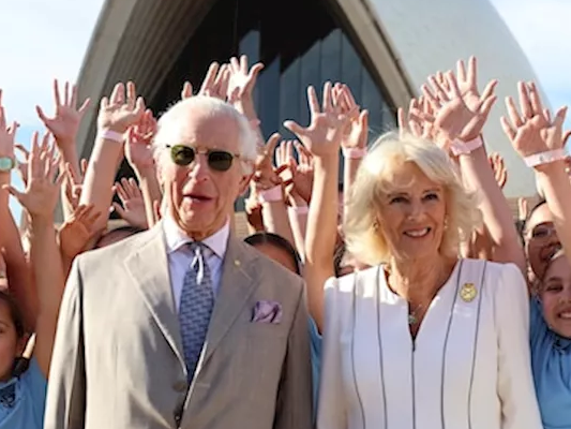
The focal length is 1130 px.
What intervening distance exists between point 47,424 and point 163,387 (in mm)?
340

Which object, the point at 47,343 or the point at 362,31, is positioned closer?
the point at 47,343

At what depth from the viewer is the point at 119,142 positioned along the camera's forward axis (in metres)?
3.71

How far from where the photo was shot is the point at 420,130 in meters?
3.81

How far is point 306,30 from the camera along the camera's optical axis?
1471cm

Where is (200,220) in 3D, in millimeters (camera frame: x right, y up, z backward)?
(-208, -15, -2779)

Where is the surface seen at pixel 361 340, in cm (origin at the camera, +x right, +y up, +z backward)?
(19, -31, -276)

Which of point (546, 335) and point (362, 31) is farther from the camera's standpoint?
point (362, 31)

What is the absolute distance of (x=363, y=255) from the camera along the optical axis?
290 cm

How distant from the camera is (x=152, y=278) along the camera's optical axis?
109 inches

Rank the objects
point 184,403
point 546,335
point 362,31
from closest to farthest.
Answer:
point 184,403, point 546,335, point 362,31

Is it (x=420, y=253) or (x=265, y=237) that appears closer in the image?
(x=420, y=253)

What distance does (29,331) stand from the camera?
3.65m

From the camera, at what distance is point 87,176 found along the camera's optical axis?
378 cm

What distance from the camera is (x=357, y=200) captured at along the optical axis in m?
2.88

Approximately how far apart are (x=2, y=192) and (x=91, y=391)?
1.04 meters

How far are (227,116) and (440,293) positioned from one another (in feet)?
2.25

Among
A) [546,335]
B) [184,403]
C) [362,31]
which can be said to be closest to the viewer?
[184,403]

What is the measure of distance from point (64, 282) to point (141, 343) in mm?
942

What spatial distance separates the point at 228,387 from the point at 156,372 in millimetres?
174

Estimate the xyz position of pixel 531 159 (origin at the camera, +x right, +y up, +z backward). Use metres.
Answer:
(0.65, 0.15, -2.98)

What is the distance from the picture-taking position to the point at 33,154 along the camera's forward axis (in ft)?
11.0

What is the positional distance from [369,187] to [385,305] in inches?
11.9
